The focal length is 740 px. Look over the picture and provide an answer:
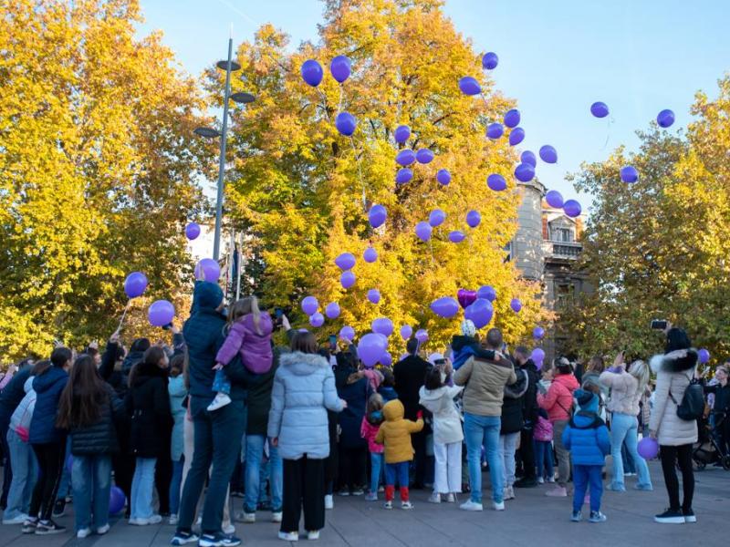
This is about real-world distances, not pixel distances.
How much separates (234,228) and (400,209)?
7.57 meters

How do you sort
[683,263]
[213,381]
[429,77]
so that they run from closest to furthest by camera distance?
[213,381] → [429,77] → [683,263]

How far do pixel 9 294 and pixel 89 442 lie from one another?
19.2 metres

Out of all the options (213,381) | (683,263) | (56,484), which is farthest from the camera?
(683,263)

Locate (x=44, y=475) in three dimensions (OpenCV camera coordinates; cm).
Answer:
(-329, 208, 756)

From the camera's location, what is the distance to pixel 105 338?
26.3 meters

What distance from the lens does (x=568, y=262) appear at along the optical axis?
150 ft

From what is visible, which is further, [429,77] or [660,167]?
[660,167]

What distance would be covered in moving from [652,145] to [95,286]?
23666 millimetres

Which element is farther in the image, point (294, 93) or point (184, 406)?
point (294, 93)

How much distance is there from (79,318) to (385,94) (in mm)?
13533

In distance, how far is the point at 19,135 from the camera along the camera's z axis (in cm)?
2172

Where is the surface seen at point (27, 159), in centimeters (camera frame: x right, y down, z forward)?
(-1000, -340, 2184)

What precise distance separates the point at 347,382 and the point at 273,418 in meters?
3.06

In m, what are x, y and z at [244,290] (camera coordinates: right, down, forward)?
(-5.02, 0.70, 30.56)

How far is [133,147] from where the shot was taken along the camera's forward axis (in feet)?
88.5

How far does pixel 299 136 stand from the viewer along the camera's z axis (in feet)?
76.1

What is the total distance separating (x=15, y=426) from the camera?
813 centimetres

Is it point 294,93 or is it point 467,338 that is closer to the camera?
point 467,338

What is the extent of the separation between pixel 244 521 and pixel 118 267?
1871 centimetres

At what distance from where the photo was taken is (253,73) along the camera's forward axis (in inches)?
1033

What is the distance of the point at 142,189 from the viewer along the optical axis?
28312 mm

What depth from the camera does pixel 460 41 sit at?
24.5 meters
